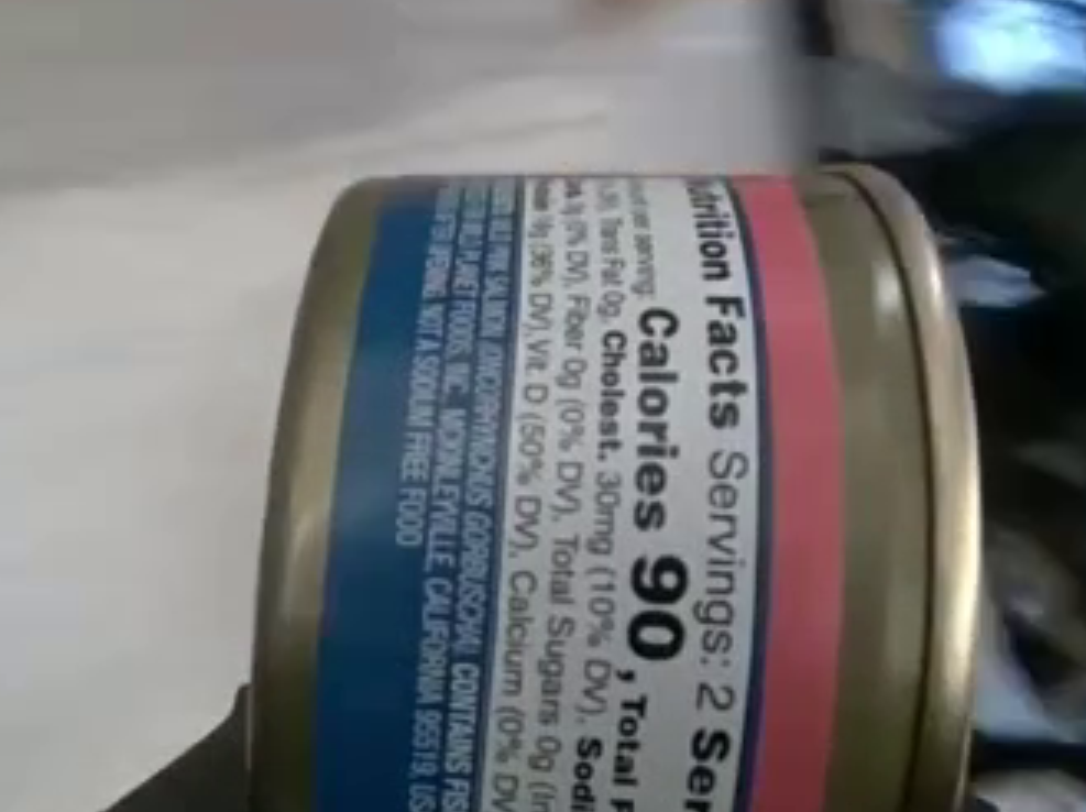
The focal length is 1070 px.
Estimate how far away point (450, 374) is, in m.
0.073
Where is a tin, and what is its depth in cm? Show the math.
Position in the image: (618, 579)
Edge pixels: (258, 594), (972, 648)
Size in pixels = √((972 - 258)² + (648 - 594)²) = 716 px
Physical size ≈ 4.6 cm
Distance = focal length × physical size / size in pixels = 1070 × 4.6 / 716 = 6.9 cm
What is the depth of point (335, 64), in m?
0.373
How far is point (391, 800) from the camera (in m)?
0.071
